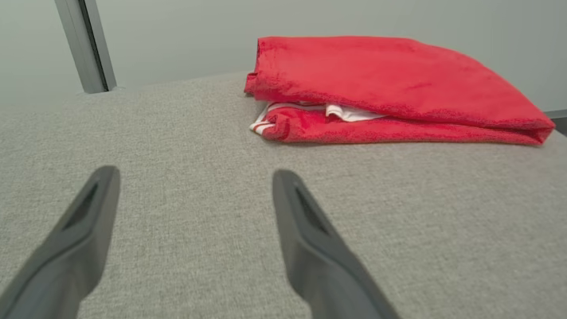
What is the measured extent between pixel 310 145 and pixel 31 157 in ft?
0.726

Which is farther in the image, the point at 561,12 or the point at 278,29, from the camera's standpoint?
the point at 561,12

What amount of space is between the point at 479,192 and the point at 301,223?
210mm

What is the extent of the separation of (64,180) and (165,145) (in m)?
0.079

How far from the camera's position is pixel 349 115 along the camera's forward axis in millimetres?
313

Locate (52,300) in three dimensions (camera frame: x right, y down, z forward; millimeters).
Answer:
(-40, 25, 61)

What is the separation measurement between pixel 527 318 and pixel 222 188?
0.550 ft

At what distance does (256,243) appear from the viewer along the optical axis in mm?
220

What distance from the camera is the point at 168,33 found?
651 mm

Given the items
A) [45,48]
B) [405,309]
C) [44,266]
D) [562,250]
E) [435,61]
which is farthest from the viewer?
[45,48]

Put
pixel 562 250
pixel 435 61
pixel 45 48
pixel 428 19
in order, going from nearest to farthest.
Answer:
pixel 562 250 < pixel 435 61 < pixel 45 48 < pixel 428 19

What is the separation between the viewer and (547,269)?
223 mm

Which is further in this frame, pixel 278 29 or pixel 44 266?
pixel 278 29

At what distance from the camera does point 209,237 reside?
219 mm

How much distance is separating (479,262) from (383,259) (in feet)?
0.157

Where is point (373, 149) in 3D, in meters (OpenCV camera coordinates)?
(0.062, -0.008, 0.299)

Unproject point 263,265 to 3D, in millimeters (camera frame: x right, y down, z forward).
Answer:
(-11, 56, 208)

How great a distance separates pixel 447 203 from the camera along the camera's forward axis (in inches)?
10.13

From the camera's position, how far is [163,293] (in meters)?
0.189

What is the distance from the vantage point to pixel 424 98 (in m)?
0.322

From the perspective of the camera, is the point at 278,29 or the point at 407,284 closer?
the point at 407,284

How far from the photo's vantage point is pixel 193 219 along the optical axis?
0.230m

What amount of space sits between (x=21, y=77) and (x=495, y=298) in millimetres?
734
